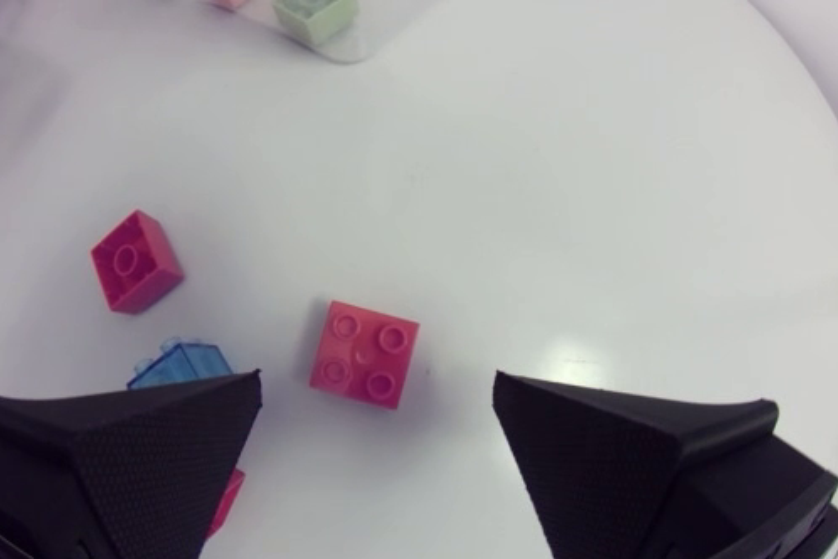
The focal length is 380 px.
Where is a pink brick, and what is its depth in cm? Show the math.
Pixel: (369, 339)
Edge pixels: (320, 343), (408, 367)
Span in pixels = sqrt((408 - 320)^2 + (367 - 343)^2) = 91 px
Actual span: about 3.1 cm
Depth = focal length * actual span / span in pixels = 380 * 3.1 / 91 = 12.9 cm
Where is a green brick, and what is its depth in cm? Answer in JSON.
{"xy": [313, 19], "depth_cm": 15.1}
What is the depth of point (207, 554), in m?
0.13
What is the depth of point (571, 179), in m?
0.16
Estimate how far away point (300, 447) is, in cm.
14.1
